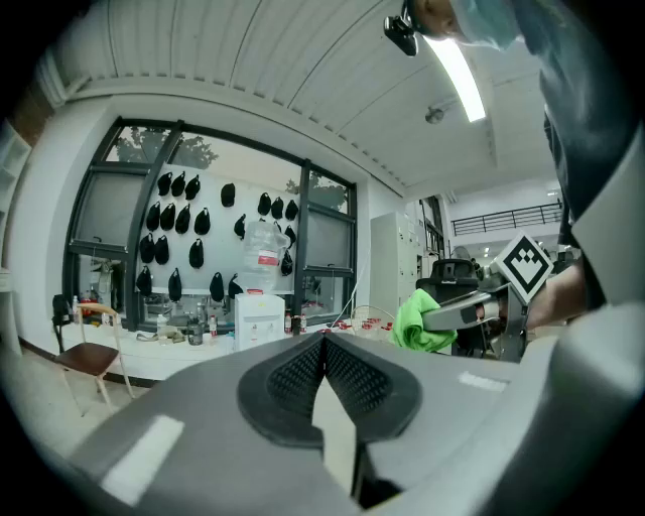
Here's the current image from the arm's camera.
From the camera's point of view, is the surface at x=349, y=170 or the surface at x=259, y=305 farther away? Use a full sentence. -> Of the surface at x=259, y=305 and the surface at x=349, y=170, the camera is farther from the surface at x=349, y=170.
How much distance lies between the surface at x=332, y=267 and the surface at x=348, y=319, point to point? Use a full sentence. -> The surface at x=332, y=267 and the surface at x=348, y=319 sit about 0.81 m from each other.
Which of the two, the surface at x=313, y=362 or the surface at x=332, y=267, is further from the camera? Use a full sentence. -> When the surface at x=313, y=362 and the surface at x=332, y=267 are compared by camera distance, the farther is the surface at x=332, y=267.
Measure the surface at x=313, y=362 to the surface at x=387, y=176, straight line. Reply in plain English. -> Straight-line distance, the surface at x=313, y=362 to the surface at x=387, y=176: 3.12 m.
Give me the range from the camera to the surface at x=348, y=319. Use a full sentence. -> The z-distance from the camera to the surface at x=348, y=319 is 2.08 m.
